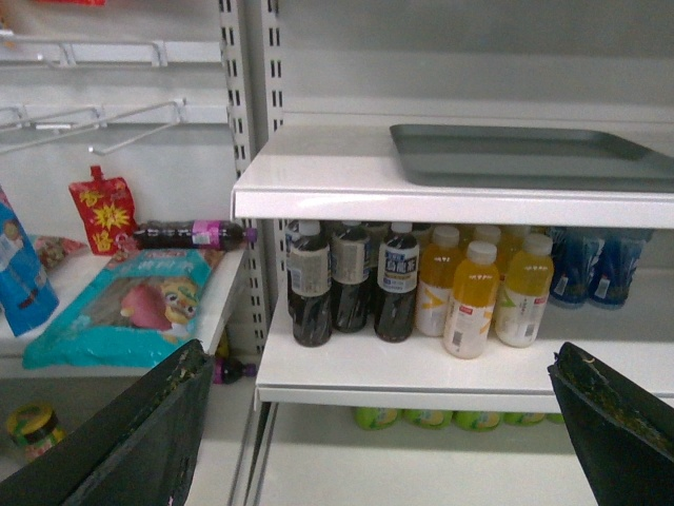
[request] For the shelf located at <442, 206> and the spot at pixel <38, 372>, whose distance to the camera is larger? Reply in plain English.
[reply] The spot at pixel <38, 372> is the more distant one.
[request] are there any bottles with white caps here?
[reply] yes, there are.
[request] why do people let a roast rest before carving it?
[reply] resting helps the meat hold on to its juices when it's cut.
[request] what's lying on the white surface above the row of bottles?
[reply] a flat dark grey tray-like thing is lying on it.
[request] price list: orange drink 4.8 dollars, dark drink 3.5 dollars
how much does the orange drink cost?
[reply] the orange drink costs 4.8 dollars.
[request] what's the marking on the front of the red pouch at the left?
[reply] a yellow starburst shape
